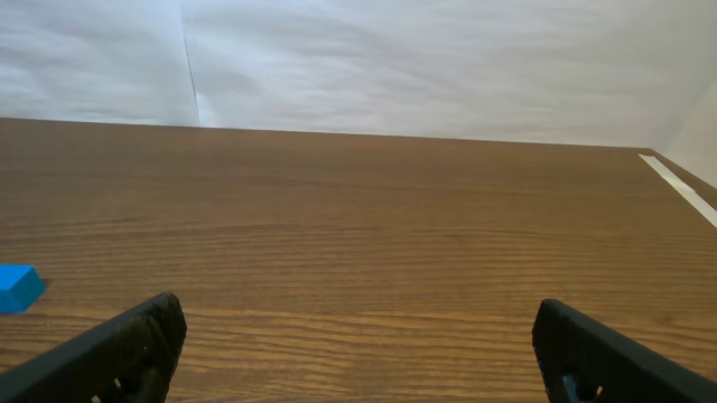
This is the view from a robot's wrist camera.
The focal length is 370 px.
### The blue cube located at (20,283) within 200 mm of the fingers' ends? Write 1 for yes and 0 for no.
0

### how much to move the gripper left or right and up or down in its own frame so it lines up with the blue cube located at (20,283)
left 265 mm, down 114 mm

